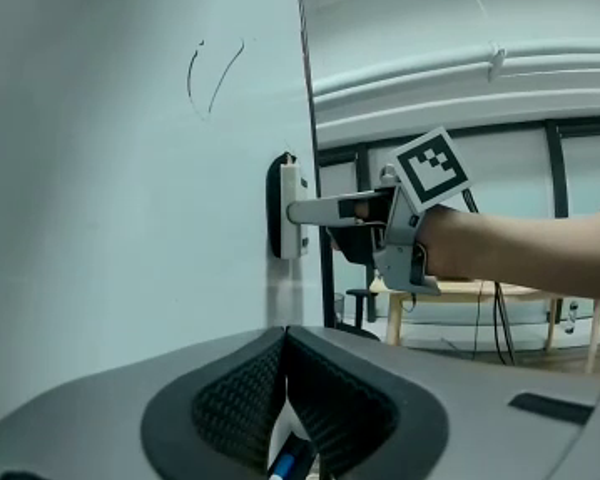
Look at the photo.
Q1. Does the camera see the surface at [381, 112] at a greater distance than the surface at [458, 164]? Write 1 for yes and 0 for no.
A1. 1

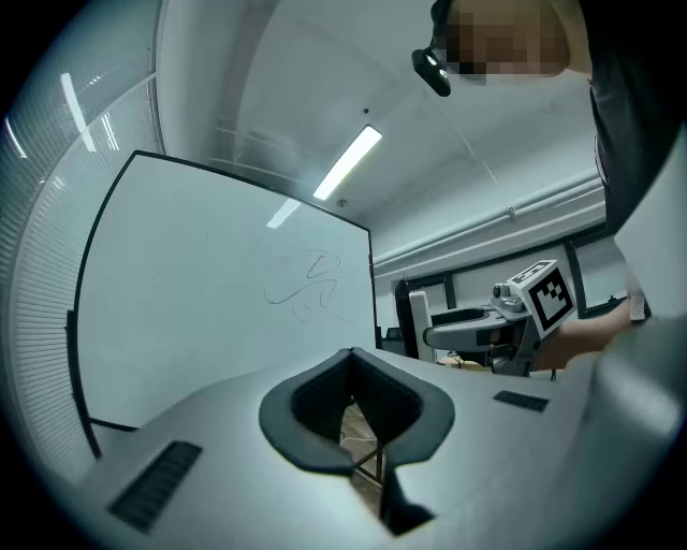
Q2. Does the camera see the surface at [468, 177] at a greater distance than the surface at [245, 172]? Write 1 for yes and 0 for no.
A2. 0

